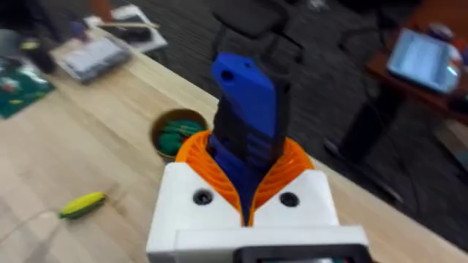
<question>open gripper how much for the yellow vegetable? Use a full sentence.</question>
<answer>The real width of the yellow vegetable is roughly 0.039 meters.</answer>
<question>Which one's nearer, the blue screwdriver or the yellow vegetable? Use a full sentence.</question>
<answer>Of the blue screwdriver and the yellow vegetable, the camera is closer to the blue screwdriver.</answer>
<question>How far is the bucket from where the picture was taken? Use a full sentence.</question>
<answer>The distance from the camera to the bucket is 0.662 meters.</answer>
